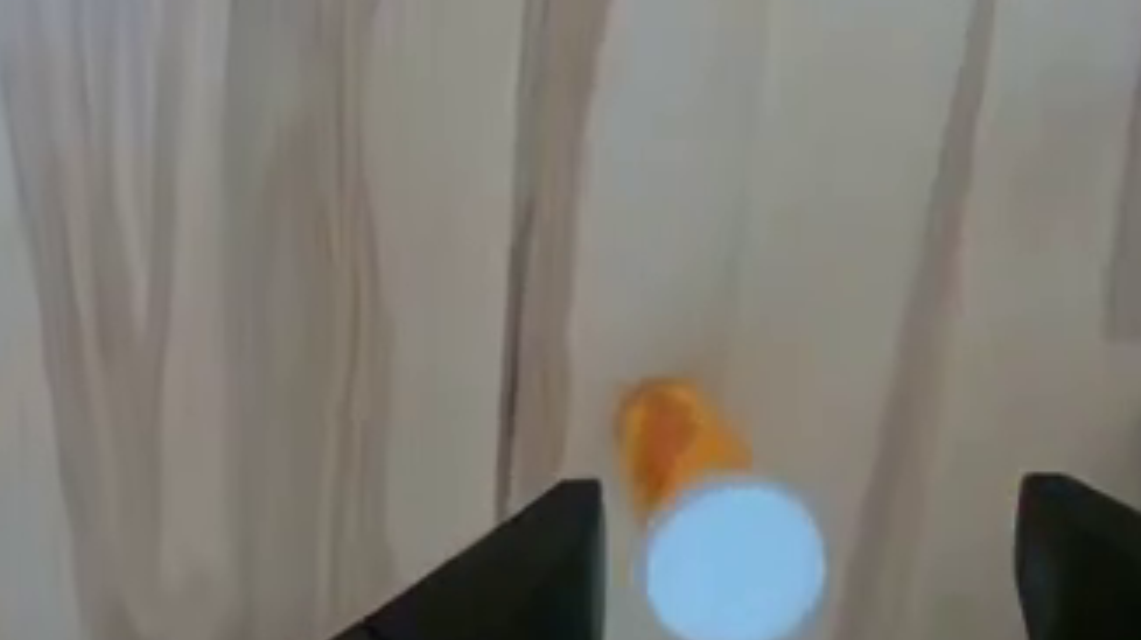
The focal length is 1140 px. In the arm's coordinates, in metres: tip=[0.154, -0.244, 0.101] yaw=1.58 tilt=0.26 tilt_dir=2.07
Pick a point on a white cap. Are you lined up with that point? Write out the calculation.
White cap: pixel (733, 564)
Going straight down, the gripper lands at: (628, 303)
Gap right in the picture ≈ 0.006 m
Gap up in the picture ≈ -0.028 m
Picture right, in the arm's axes = (cos(yaw), sin(yaw)) = (cos(1.58), sin(1.58)) = (-0.009, 1.000)
Picture up, in the arm's axes = (-sin(yaw), cos(yaw)) = (-1.000, -0.009)
Move = gap right × picture right + gap up × picture up = 0.006 × (-0.009, 1.000) + (-0.028) × (-1.000, -0.009) = (0.028, 0.006) m
New position = tip + move = (0.154, -0.244) + (0.028, 0.006) = (0.182, -0.238) m
Distance to move = √(0.028² + 0.006²) = 0.029 m
Lined up (within 0.02 m)? 0.029 ≥ 0.02, so no
